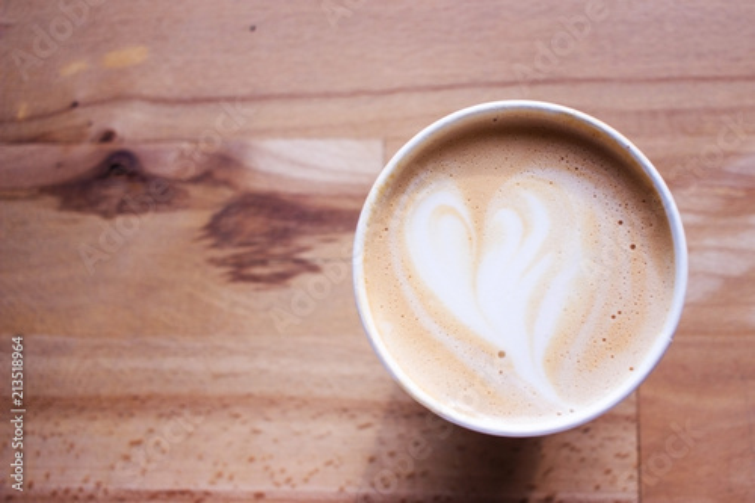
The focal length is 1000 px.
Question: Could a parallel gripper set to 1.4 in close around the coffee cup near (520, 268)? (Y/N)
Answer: N

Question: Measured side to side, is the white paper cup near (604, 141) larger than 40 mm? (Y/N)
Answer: Y

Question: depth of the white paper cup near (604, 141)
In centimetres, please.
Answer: 27.3 cm

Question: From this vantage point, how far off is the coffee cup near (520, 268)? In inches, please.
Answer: 10.8 in

